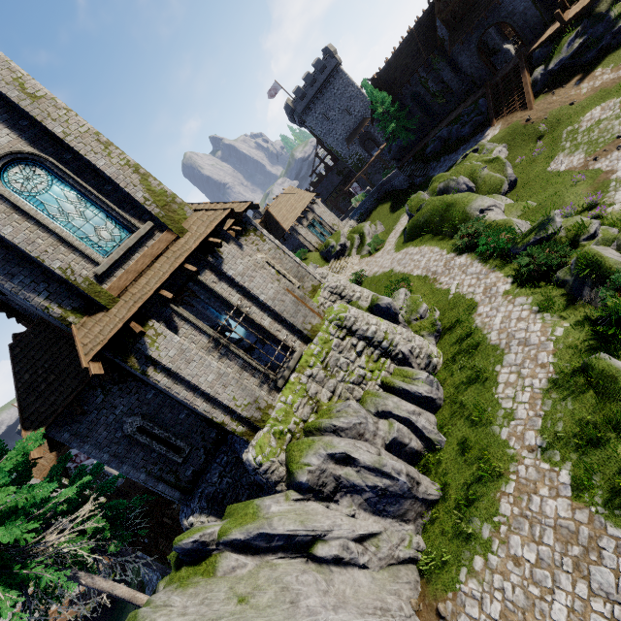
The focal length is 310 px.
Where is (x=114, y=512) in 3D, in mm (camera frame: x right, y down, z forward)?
(-7569, 7793, 11961)

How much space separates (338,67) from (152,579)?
70178 mm

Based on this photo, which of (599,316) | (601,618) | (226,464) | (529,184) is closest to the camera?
(601,618)

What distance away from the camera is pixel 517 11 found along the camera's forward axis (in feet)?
86.3

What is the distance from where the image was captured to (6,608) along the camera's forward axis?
19.5 feet

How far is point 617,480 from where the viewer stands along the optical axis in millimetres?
6707

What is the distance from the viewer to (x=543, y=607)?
269 inches

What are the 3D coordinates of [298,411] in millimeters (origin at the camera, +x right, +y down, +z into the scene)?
(-441, 3687, 11289)

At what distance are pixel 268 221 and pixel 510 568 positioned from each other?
35.4m

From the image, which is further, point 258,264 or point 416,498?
point 258,264

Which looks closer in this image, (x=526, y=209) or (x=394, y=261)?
(x=526, y=209)

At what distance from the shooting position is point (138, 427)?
11.8 metres

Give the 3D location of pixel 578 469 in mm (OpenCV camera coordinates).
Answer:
(6612, 3910, 7652)

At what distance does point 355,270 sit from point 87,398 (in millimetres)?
22366

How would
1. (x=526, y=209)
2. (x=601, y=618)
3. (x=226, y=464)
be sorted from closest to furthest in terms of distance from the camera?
1. (x=601, y=618)
2. (x=226, y=464)
3. (x=526, y=209)

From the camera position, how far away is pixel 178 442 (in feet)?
40.3

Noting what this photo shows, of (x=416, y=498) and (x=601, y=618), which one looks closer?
(x=601, y=618)

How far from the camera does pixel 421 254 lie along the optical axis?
66.8ft

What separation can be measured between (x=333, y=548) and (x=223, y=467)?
5.63m

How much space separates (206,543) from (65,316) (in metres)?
7.78

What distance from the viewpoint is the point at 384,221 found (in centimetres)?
3584

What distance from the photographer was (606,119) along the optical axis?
18891mm

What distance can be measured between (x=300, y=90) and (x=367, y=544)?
61.5 metres
